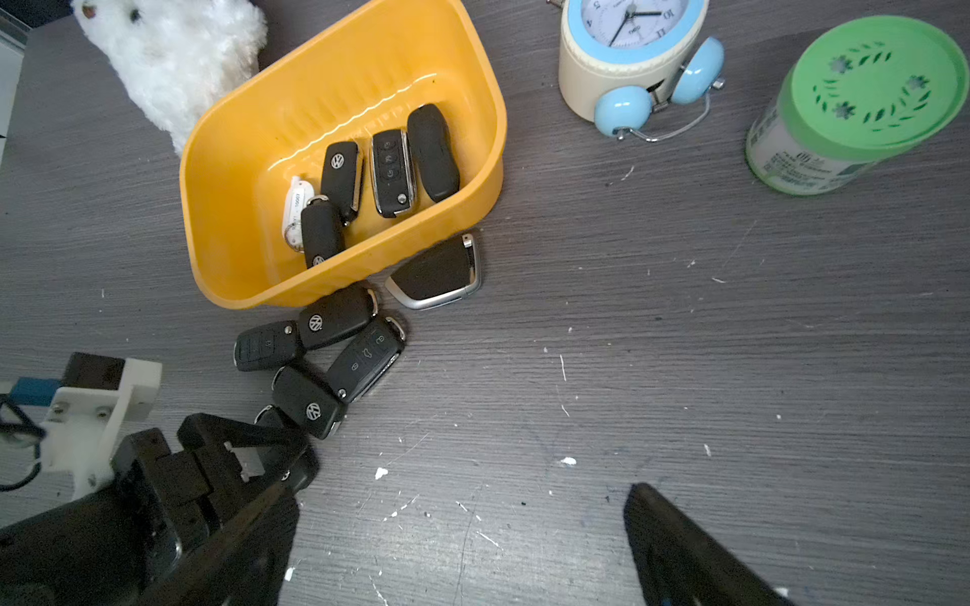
If the goal is to get the green container seen at (874, 89) farther from the photo's vertical midline, should I tap its left or right side?
=> Left.
To measure how far the black car key seen at (375, 348) is from the gripper, holding the tape's zero end at the black car key seen at (375, 348), which way would the tape run as seen from the camera, left or right?
=> Right.
